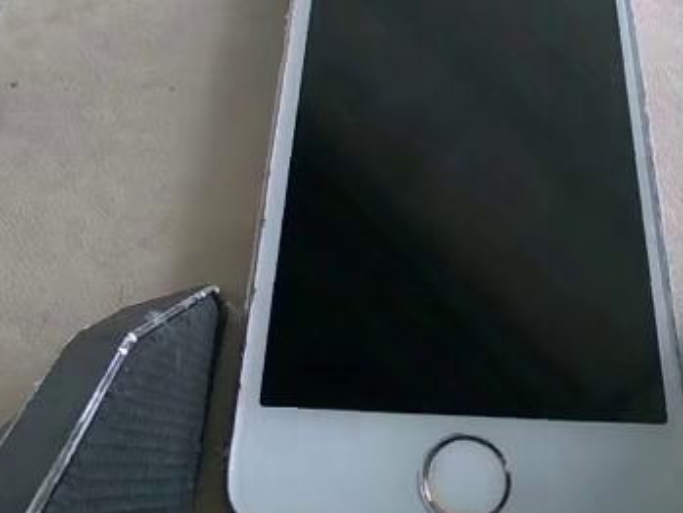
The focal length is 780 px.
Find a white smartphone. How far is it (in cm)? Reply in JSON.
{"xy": [464, 386], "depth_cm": 9.3}
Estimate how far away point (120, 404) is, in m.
0.069
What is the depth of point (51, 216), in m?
0.109
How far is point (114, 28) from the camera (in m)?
0.128
